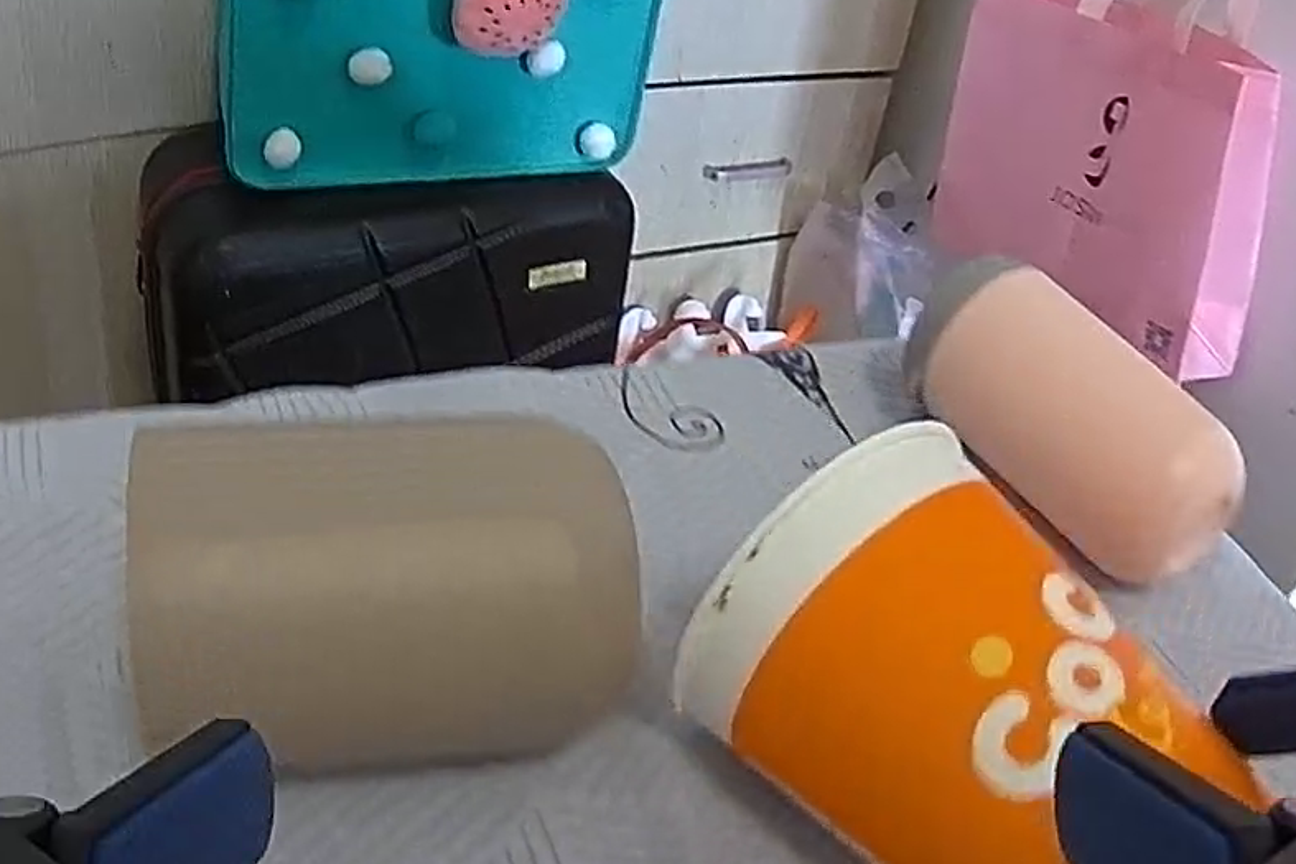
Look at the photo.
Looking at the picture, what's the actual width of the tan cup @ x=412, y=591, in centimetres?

7.5 cm

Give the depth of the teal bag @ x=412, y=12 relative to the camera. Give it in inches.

29.1 in

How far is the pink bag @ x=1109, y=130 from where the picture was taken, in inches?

36.4 in

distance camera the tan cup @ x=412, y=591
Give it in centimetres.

24.2 cm

